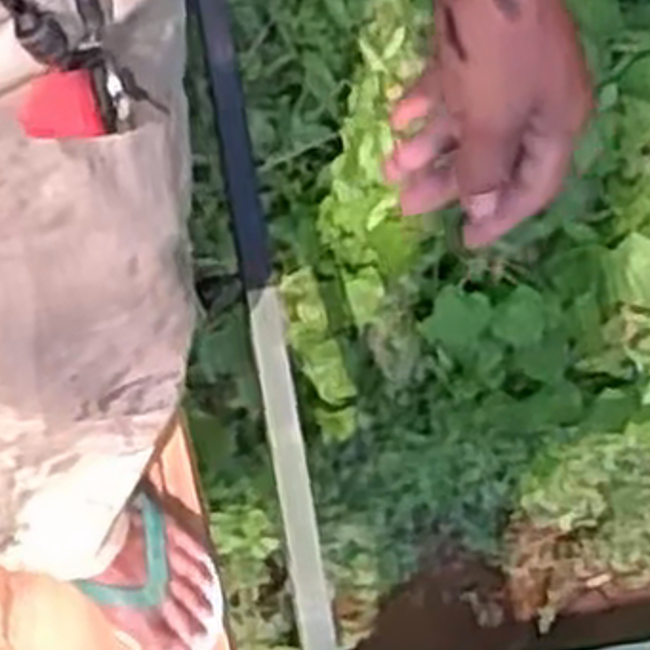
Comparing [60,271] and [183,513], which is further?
[183,513]

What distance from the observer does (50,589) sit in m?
1.24

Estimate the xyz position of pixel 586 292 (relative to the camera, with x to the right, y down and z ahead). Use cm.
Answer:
(34.0, -4.2, 194.2)

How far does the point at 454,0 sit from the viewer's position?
58.1 centimetres

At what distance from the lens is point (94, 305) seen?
2.481 ft

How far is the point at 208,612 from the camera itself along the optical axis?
1237mm

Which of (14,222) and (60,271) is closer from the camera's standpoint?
(14,222)

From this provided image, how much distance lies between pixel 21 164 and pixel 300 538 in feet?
2.27

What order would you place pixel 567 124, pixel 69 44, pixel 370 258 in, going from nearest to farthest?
pixel 69 44 < pixel 567 124 < pixel 370 258

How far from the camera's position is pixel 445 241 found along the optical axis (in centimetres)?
185.3

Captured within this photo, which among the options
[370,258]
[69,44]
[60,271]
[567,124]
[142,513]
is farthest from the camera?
[370,258]

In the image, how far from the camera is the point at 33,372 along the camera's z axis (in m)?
0.79

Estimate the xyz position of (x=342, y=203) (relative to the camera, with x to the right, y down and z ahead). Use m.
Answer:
(0.020, -0.146, 1.764)

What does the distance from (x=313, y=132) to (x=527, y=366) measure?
0.47m

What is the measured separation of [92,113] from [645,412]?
179.3 cm

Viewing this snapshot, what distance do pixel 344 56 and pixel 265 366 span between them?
58.5cm

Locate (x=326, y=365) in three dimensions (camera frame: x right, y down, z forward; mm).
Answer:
(2, 54, 1974)

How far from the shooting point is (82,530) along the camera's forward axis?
3.732 ft

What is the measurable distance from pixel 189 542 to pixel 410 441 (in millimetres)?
1032

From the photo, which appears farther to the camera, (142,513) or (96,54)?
(142,513)

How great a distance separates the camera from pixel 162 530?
48.56 inches

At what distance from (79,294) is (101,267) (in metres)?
0.03

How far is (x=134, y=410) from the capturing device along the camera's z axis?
0.92 metres
